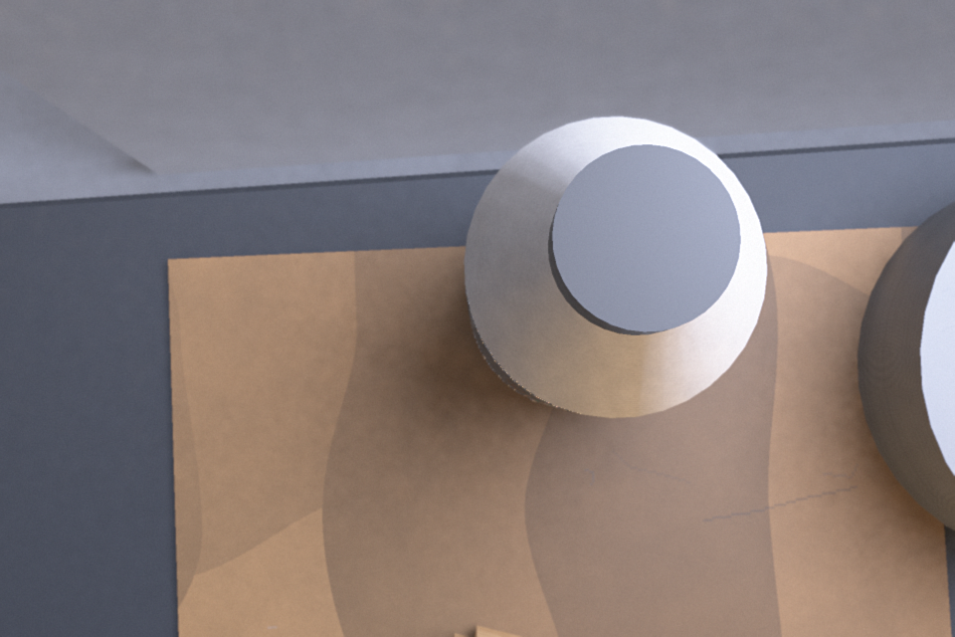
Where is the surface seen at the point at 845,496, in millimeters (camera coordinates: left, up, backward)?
(-102, -49, -330)

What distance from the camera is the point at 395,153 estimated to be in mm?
1225

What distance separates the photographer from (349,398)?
0.33 m

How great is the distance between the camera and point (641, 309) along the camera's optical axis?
0.19m

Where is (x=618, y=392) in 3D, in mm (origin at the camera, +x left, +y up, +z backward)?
(-26, -14, -223)

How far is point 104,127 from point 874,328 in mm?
846

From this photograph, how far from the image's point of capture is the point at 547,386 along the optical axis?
0.746ft

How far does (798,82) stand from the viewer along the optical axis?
3.403ft

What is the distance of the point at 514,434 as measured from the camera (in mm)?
331

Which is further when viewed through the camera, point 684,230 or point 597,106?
point 597,106

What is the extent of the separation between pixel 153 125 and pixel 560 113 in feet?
1.20

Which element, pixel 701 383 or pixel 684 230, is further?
pixel 701 383

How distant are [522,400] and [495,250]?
115 mm

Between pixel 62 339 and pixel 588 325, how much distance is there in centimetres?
18.7

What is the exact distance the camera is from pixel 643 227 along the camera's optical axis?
18.9 centimetres

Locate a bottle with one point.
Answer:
(614, 269)

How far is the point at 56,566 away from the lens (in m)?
0.33

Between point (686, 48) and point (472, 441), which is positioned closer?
point (472, 441)
